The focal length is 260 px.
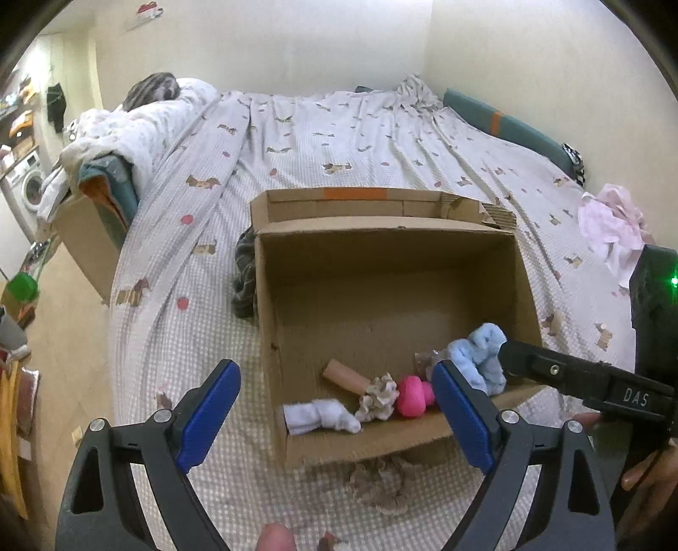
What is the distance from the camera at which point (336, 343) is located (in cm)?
28.4

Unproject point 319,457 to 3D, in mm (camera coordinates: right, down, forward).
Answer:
(-12, 124, 163)

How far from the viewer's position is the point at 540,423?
22.2 centimetres

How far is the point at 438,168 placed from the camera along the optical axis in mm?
637

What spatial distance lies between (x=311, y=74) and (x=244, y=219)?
134.9 centimetres

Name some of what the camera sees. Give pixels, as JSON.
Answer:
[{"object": "box", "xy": [271, 322]}]

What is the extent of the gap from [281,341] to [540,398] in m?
0.34

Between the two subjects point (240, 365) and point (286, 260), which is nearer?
point (286, 260)

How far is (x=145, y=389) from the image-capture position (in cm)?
23.7

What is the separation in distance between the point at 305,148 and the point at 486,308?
2.024 feet

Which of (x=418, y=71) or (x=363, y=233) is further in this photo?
(x=418, y=71)

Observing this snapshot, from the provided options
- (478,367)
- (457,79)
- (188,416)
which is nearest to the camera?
(188,416)

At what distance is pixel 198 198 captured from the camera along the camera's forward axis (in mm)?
438

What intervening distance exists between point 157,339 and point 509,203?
81.9 cm

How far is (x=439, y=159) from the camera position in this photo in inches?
27.32

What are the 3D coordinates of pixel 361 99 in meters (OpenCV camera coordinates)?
(0.134, -0.991, 1.107)

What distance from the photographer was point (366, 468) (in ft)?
0.68

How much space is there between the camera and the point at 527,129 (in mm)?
771
